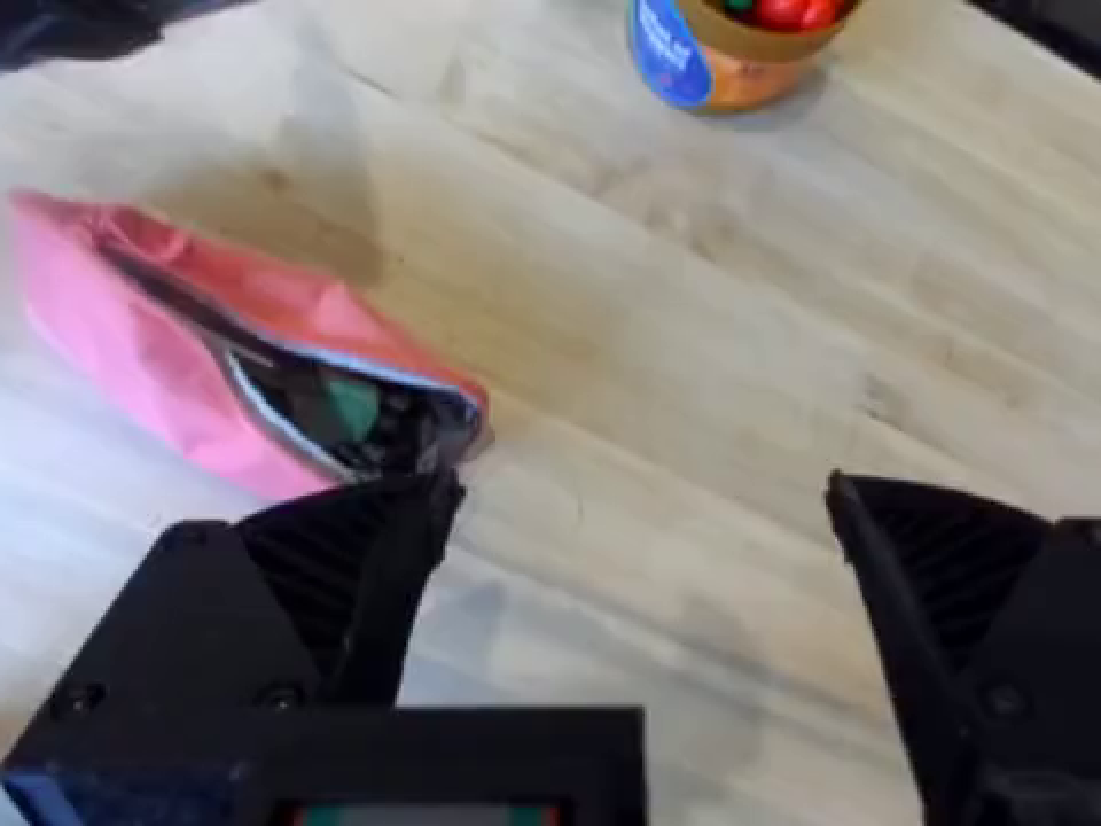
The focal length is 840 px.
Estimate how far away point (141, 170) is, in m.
0.453
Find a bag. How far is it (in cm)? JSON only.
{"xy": [248, 359], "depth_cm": 37.2}
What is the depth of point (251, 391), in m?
0.369
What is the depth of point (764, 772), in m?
0.461
